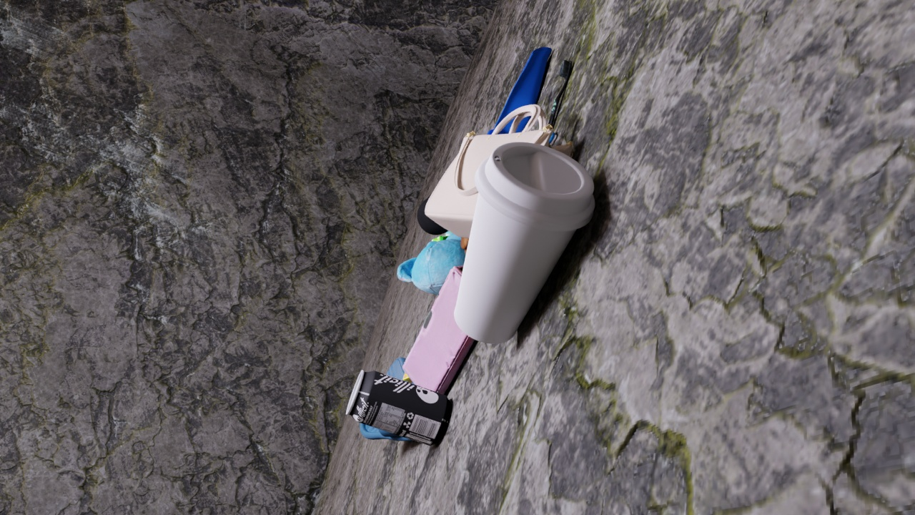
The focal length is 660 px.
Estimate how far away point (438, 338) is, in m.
1.018
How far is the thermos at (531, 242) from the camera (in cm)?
74.8
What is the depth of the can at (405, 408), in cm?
100.4
